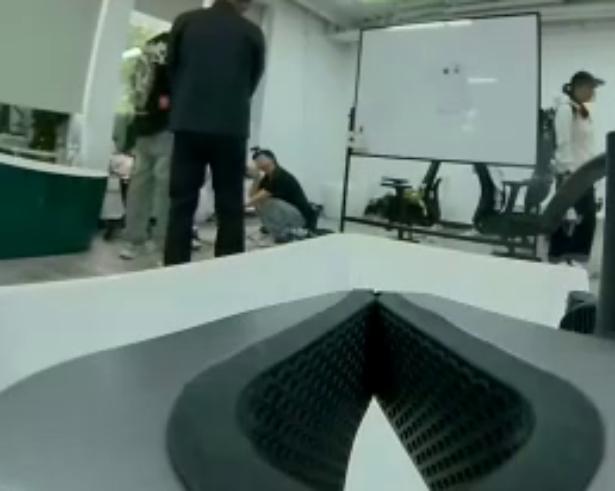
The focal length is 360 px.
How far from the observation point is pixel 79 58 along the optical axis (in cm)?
259.2

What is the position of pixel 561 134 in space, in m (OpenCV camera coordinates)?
(1.838, -0.699, 2.132)

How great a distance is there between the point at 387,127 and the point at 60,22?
9.145ft

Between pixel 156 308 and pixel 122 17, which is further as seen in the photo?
pixel 122 17

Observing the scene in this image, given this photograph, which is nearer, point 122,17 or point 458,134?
point 458,134

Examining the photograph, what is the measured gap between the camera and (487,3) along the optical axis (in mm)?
2813

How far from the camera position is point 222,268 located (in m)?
0.790

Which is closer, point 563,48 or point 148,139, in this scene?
point 148,139

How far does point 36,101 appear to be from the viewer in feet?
8.274

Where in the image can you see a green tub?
(22, 189)

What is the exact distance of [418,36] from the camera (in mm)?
1866

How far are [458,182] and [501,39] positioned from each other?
2310 mm

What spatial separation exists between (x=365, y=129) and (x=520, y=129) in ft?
3.155

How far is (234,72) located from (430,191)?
1715 millimetres

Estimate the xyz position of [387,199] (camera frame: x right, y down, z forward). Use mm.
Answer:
(592, -332, 2652)

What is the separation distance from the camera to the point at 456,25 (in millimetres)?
1706

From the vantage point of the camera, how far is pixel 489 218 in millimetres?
2451

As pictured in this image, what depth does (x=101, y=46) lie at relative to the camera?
256.2 cm
